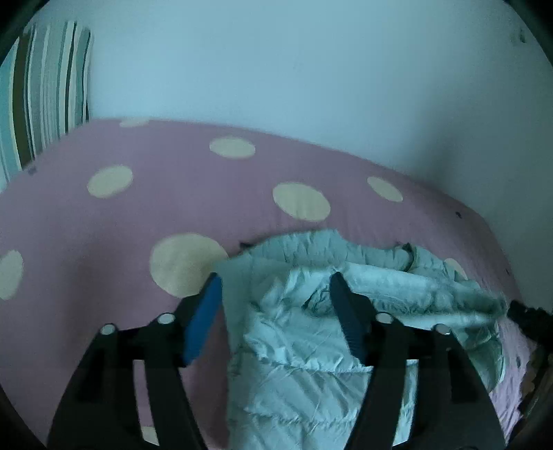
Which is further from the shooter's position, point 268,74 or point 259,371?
point 268,74

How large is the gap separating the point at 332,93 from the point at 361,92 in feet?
0.270

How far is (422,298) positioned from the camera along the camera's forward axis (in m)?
0.261

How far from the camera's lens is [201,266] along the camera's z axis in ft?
0.811

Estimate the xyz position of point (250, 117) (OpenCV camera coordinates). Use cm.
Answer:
(-7.8, -29.5, 54.0)

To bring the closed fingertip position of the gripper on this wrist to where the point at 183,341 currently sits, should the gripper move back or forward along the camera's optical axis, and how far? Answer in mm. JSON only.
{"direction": "back", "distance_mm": 65}

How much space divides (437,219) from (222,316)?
0.587 m

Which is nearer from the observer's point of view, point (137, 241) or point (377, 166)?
point (137, 241)

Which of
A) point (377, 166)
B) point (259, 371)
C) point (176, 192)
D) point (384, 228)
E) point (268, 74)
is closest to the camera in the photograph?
point (259, 371)

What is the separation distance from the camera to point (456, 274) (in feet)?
1.071

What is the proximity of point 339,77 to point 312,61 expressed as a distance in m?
0.080

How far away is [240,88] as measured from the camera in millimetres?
484

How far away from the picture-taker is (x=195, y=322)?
0.249 ft

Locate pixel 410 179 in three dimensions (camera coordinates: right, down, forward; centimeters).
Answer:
(44.5, -14.4, 60.8)

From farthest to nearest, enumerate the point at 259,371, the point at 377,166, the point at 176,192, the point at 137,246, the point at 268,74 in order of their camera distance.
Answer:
the point at 377,166
the point at 268,74
the point at 176,192
the point at 137,246
the point at 259,371

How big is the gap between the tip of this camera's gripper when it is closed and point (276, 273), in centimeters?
9.9

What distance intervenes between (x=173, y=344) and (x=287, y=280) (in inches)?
6.13

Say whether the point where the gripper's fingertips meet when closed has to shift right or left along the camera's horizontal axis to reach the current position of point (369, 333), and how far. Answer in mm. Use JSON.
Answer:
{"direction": "right", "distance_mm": 36}

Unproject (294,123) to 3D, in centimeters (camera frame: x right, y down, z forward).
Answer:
(4.5, -27.7, 54.7)

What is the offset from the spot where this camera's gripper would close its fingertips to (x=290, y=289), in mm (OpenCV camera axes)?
(13, 34, 79)

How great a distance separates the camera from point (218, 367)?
16.9 centimetres

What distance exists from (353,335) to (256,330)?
0.122m

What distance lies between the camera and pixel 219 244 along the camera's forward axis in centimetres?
27.5

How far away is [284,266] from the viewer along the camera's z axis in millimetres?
242

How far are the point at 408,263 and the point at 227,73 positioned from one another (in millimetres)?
609

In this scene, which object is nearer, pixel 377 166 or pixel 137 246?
pixel 137 246

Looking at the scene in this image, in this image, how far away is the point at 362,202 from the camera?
1.401ft
